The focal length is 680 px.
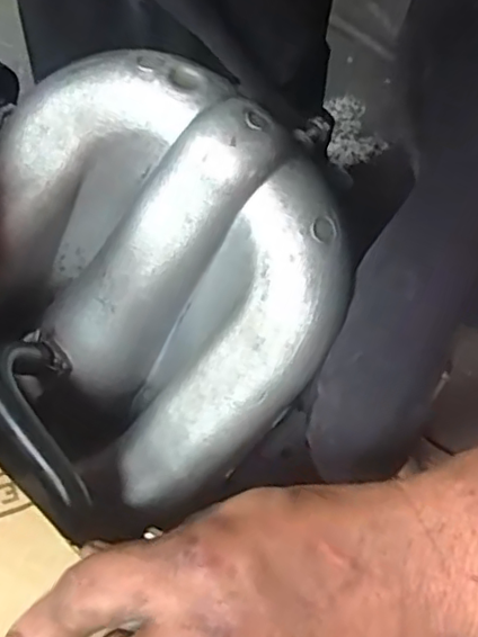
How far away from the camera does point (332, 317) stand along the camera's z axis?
322 mm

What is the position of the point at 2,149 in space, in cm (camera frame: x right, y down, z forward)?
(-12.1, -8.6, 35.0)

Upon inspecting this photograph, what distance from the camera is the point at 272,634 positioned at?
0.639 feet

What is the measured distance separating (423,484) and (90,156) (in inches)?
8.99

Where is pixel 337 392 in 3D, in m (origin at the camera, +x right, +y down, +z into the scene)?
(0.044, 0.034, 0.306)

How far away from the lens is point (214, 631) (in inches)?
7.54

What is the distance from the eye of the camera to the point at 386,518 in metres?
0.223

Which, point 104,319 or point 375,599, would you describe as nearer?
point 375,599

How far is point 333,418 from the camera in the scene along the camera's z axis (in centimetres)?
32.4

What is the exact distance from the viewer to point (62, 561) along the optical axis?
25.7 cm

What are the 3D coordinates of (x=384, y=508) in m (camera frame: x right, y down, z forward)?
(0.048, 0.064, 0.225)

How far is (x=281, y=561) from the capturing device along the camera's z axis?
0.672 ft

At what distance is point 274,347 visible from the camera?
12.56 inches

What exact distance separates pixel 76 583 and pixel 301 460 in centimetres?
23.1

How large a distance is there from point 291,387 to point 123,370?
0.368 feet

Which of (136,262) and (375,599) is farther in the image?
(136,262)

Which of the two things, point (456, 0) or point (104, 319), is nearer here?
point (456, 0)

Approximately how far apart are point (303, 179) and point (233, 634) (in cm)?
20.7

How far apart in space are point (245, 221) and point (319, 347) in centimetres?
7.0

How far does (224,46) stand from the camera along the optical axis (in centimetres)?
33.6

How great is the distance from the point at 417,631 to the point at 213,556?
0.234 feet
